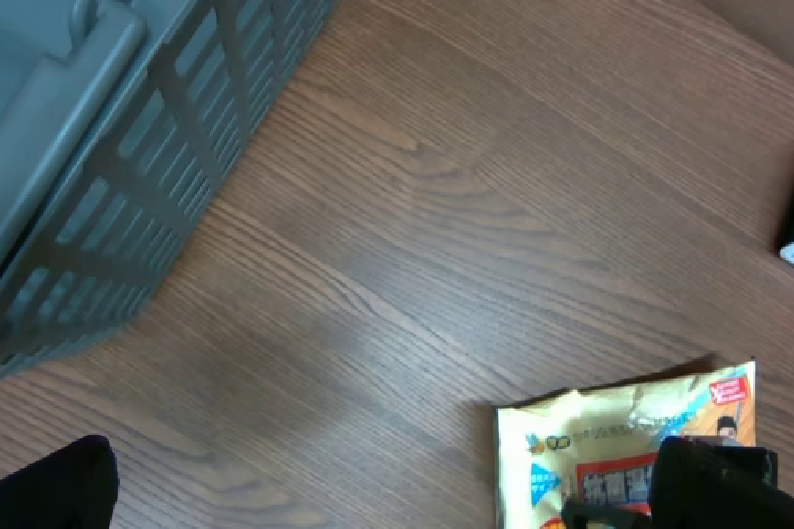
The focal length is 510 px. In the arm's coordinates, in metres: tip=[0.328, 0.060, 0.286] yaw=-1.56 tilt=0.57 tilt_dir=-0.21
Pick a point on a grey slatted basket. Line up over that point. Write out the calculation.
Grey slatted basket: at (32, 268)
Where the gripper would land: (316, 369)
Error right in the picture ≈ -0.097 m
Error up in the picture ≈ 0.044 m
Picture right, in the arm's axes = (cos(yaw), sin(yaw)) = (cos(-1.56), sin(-1.56)) = (0.011, -1.000)
Picture up, in the arm's axes = (-sin(yaw), cos(yaw)) = (1.000, 0.011)
Move = error right * picture right + error up * picture up = -0.097 * (0.011, -1.000) + 0.044 * (1.000, 0.011) = (0.043, 0.097) m
Target = tip + move = (0.328, 0.060) + (0.043, 0.097) = (0.371, 0.157) m
Length of the move = sqrt(0.043^2 + 0.097^2) = 0.106 m
Lined up before moving (within 0.02 m)? 0.106 >= 0.02, so no
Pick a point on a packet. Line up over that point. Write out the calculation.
Packet: at (578, 440)
Where the gripper would land: (316, 369)
Error right in the picture ≈ 0.205 m
Error up in the picture ≈ -0.054 m
Picture right, in the arm's axes = (cos(yaw), sin(yaw)) = (cos(-1.56), sin(-1.56)) = (0.011, -1.000)
Picture up, in the arm's axes = (-sin(yaw), cos(yaw)) = (1.000, 0.011)
Move = error right * picture right + error up * picture up = 0.205 * (0.011, -1.000) + (-0.054) * (1.000, 0.011) = (-0.052, -0.206) m
Target = tip + move = (0.328, 0.060) + (-0.052, -0.206) = (0.276, -0.146) m
Length of the move = sqrt((-0.052)^2 + (-0.206)^2) = 0.212 m
Lined up before moving (within 0.02 m)? 0.212 >= 0.02, so no
